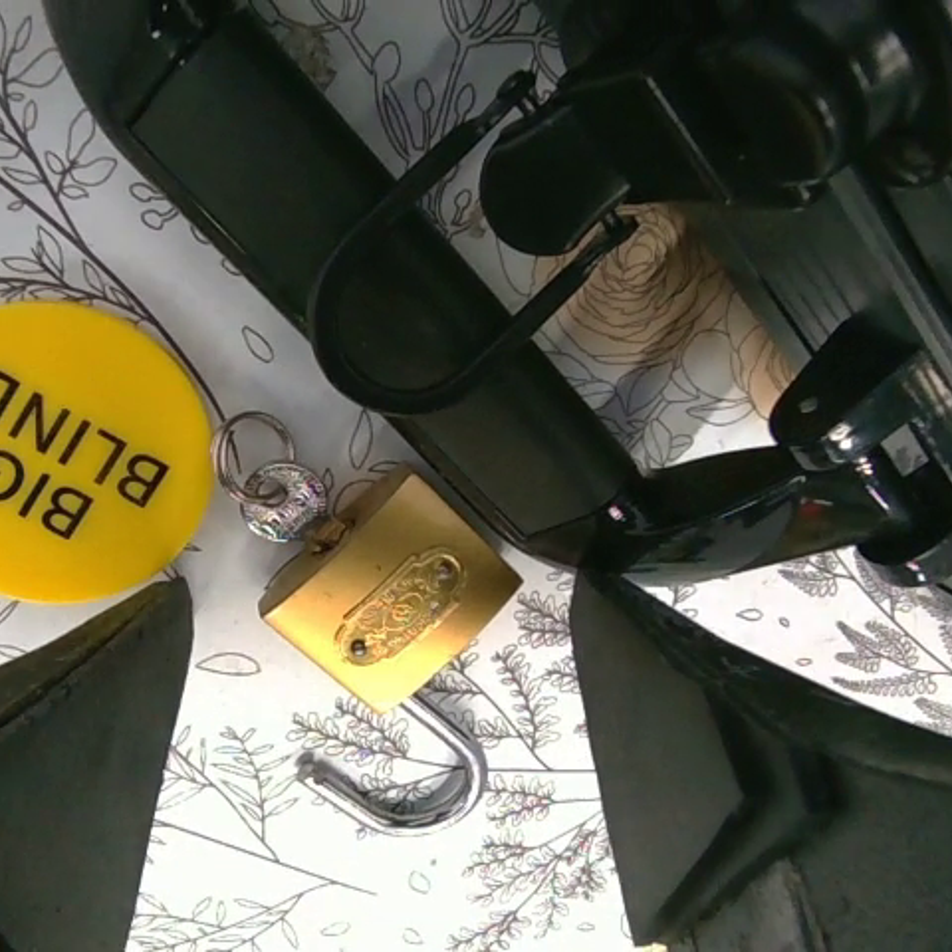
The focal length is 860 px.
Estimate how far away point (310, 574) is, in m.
0.147
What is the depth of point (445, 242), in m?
0.122
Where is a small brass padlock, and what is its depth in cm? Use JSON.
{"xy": [397, 584], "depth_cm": 14.9}
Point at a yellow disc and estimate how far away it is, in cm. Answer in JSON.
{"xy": [46, 417], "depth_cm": 13.2}
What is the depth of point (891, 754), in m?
0.070
